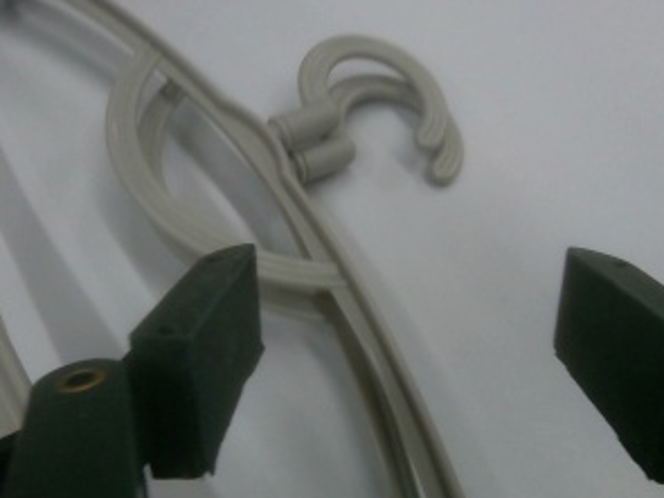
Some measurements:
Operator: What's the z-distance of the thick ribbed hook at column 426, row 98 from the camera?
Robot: 21.0cm.
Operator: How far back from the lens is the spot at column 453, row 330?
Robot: 17.0cm.
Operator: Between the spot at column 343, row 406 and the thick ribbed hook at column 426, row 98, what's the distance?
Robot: 13.4cm.
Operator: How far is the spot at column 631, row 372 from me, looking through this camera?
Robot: 7.6cm.
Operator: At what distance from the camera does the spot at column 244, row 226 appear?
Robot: 18.3cm.
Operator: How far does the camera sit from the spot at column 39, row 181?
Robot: 18.5cm.
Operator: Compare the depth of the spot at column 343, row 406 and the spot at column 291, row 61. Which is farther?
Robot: The spot at column 291, row 61.
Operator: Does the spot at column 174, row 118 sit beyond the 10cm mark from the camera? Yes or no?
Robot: Yes.
